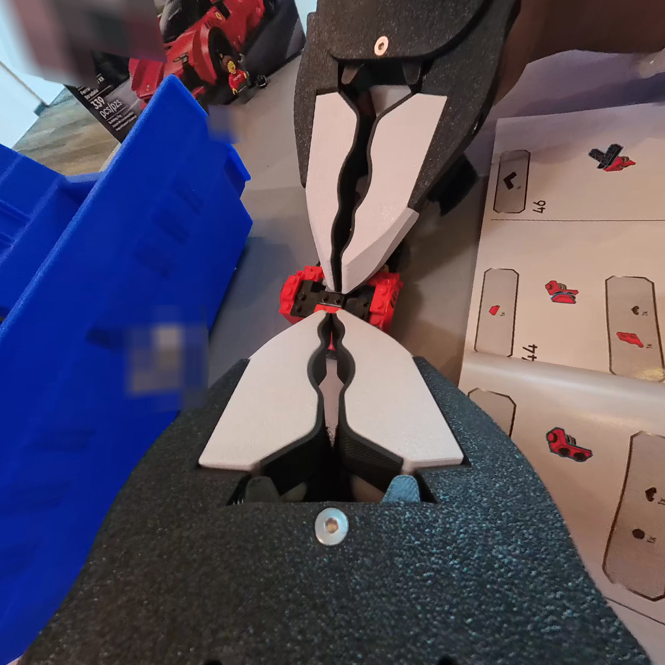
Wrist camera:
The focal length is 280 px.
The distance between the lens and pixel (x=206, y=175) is 0.176 metres.
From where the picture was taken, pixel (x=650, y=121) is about 0.168 metres away.
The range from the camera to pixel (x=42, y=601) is 0.123 metres.
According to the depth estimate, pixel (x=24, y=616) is 0.117 metres from the camera.
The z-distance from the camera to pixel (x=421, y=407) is 0.077 metres.
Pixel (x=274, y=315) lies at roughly 0.199 metres from the camera.
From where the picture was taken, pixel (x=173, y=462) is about 0.065 metres away.
